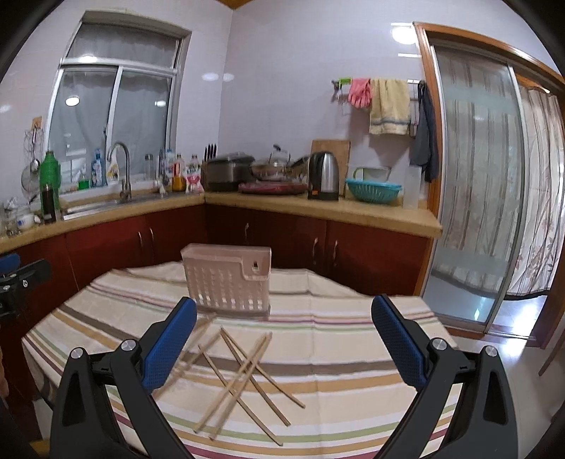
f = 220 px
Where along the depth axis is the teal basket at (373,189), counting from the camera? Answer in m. 0.918 m
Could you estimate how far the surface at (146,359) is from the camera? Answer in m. 0.061 m
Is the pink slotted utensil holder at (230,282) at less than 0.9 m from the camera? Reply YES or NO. YES
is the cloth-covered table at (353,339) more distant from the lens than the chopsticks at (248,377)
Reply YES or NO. YES
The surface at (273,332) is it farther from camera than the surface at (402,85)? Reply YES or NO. NO
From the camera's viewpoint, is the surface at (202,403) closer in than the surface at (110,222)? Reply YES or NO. YES
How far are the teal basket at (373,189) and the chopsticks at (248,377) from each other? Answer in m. 0.900 m
